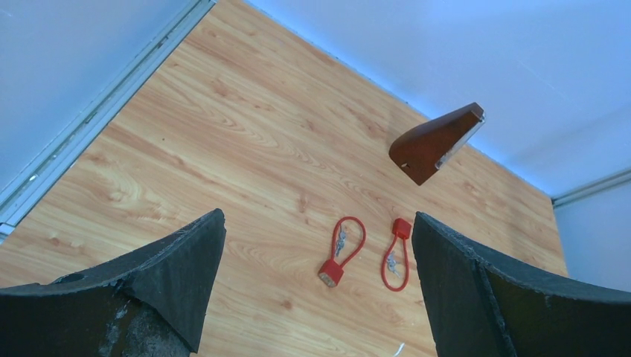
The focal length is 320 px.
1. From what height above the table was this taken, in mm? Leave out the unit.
472
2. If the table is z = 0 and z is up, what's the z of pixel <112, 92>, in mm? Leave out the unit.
0
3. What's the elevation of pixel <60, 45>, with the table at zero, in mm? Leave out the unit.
108
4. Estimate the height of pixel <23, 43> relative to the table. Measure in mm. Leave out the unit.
140
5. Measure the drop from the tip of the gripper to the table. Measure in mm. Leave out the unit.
348
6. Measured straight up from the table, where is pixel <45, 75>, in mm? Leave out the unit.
85
